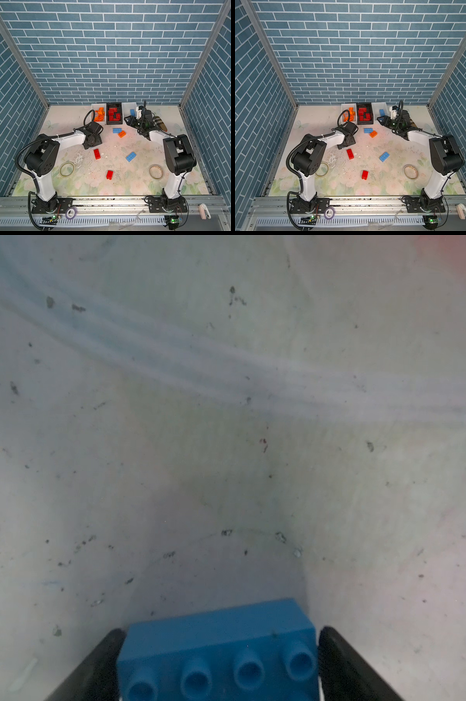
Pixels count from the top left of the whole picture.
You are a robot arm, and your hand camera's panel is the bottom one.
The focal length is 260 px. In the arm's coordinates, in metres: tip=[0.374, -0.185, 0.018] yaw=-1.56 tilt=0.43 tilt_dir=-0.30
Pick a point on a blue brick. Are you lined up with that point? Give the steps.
Blue brick: at (220, 654)
Where the gripper would land: (221, 632)
Error right in the picture ≈ -0.002 m
Error up in the picture ≈ 0.002 m
Picture right, in the arm's axes = (cos(yaw), sin(yaw)) = (cos(-1.56), sin(-1.56)) = (0.011, -1.000)
Picture up, in the arm's axes = (-sin(yaw), cos(yaw)) = (1.000, 0.011)
Move = error right · picture right + error up · picture up = -0.002 · (0.011, -1.000) + 0.002 · (1.000, 0.011) = (0.002, 0.002) m
New position = tip + move = (0.374, -0.185) + (0.002, 0.002) = (0.376, -0.183) m
Distance to move = √(0.002² + 0.002²) = 0.003 m
Lined up (within 0.02 m)? 0.003 < 0.02, so yes
